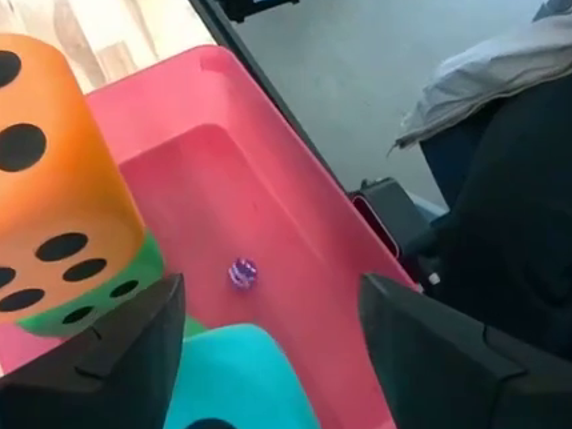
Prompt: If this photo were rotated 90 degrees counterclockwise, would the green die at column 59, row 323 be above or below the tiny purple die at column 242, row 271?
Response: Below

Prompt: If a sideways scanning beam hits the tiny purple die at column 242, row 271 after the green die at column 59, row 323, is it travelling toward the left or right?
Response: Right

